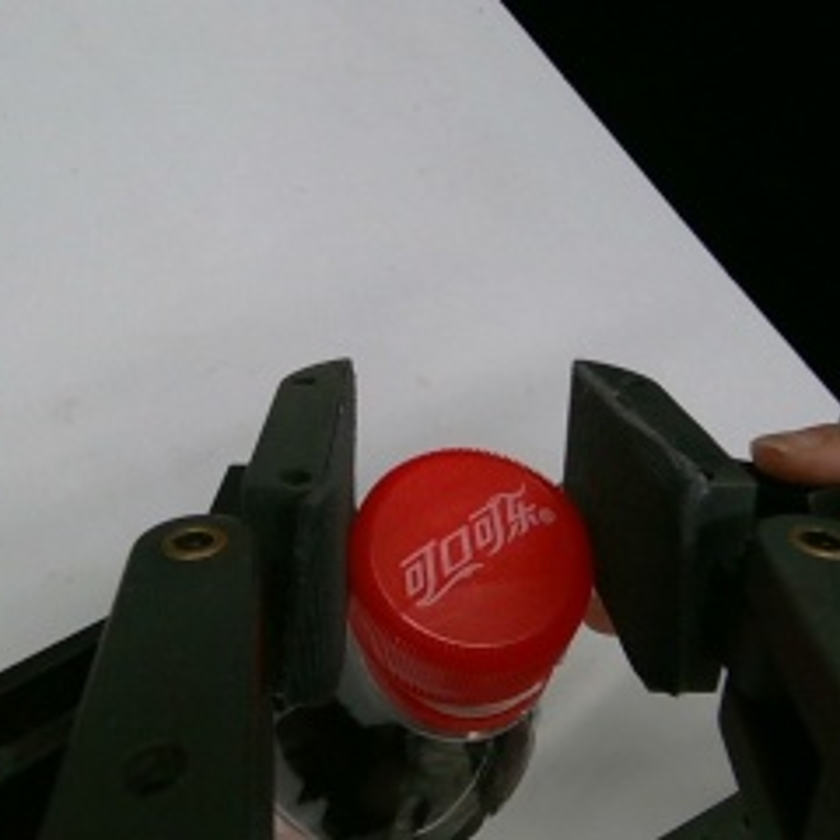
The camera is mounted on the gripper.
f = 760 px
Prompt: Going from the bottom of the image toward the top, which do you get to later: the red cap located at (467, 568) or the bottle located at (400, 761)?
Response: the red cap

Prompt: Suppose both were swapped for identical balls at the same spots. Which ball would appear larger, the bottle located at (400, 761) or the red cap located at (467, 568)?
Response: the red cap

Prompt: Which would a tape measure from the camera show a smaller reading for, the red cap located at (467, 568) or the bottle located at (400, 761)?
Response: the red cap

